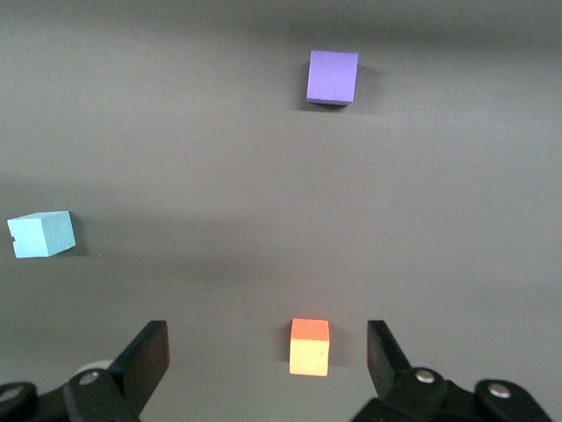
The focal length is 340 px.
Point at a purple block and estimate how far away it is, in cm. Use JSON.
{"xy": [332, 72], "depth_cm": 43.8}
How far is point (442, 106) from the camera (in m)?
0.49
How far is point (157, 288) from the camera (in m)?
0.59
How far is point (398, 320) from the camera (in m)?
0.57
